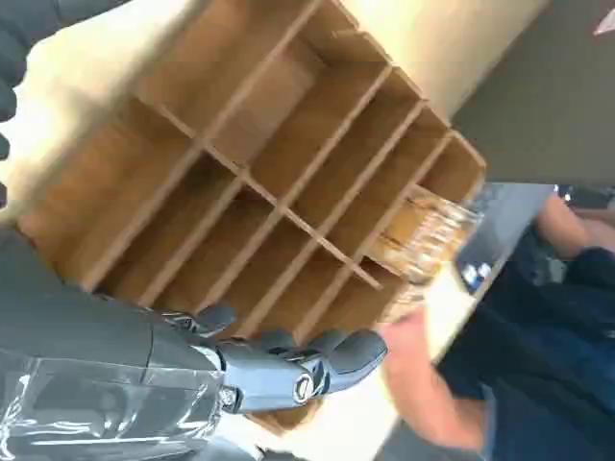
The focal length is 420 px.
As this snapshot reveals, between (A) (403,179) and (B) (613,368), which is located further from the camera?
(B) (613,368)

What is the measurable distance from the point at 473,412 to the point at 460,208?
387 mm

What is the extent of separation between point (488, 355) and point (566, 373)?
0.347ft

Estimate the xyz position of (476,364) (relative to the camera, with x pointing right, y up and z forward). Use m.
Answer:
(0.259, -0.207, 0.652)

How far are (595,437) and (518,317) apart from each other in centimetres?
19.9

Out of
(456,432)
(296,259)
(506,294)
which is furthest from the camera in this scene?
(506,294)

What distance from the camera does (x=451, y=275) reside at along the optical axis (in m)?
0.513

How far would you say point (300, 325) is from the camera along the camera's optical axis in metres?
0.214

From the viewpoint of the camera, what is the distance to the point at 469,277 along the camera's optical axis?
0.528m

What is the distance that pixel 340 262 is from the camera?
223 mm

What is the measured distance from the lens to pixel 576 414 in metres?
0.504

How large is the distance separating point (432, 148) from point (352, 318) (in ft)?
0.345

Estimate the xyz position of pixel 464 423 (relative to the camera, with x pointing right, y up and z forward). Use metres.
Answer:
(0.187, -0.231, 0.503)

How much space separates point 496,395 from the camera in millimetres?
522

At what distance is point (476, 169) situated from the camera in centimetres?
24.4

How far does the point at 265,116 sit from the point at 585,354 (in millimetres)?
565

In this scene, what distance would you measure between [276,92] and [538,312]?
58.7cm

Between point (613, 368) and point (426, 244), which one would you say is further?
point (613, 368)

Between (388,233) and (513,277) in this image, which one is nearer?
(388,233)

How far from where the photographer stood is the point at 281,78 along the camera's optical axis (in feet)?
0.826

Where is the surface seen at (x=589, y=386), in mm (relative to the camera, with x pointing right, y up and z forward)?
(352, -196, 535)

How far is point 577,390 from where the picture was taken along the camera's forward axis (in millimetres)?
532

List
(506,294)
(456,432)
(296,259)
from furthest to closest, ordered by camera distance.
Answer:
(506,294) > (456,432) > (296,259)
